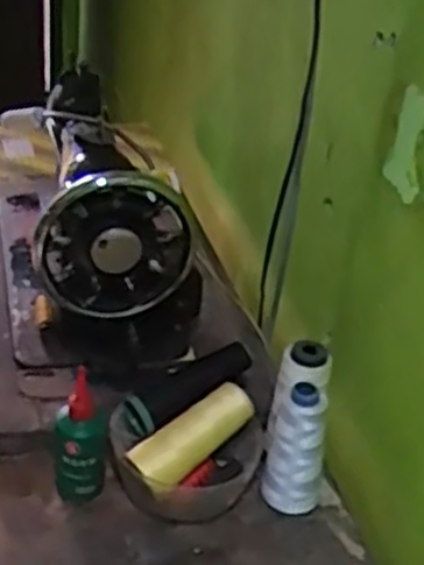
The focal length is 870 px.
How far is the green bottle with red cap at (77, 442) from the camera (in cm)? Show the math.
Endpoints: (83, 367), (76, 502)
Physical size ~ 11.1 cm
Size in pixels = sqrt((83 - 76)**2 + (502 - 367)**2) = 135 px
Distance = focal length * physical size / size in pixels = 870 * 11.1 / 135 = 71.5 cm
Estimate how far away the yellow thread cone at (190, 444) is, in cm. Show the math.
Endpoints: (141, 475), (245, 391)
Physical size ~ 10.9 cm
Size in pixels = sqrt((245 - 141)**2 + (475 - 391)**2) = 134 px
Distance = focal length * physical size / size in pixels = 870 * 10.9 / 134 = 70.8 cm
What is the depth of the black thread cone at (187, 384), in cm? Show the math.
Endpoints: (126, 421), (248, 352)
Physical size ~ 11.7 cm
Size in pixels = sqrt((248 - 126)**2 + (421 - 352)**2) = 140 px
Distance = focal length * physical size / size in pixels = 870 * 11.7 / 140 = 72.7 cm
